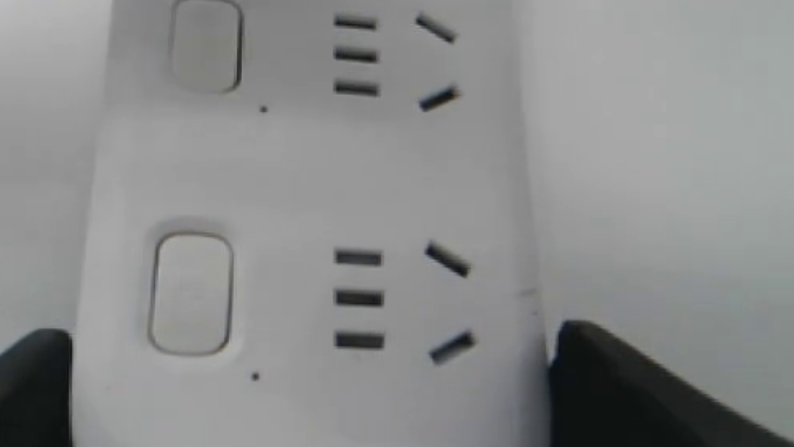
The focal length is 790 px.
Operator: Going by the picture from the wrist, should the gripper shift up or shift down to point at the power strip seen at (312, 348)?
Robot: Go up.
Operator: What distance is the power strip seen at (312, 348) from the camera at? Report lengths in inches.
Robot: Approximately 4.6 in.
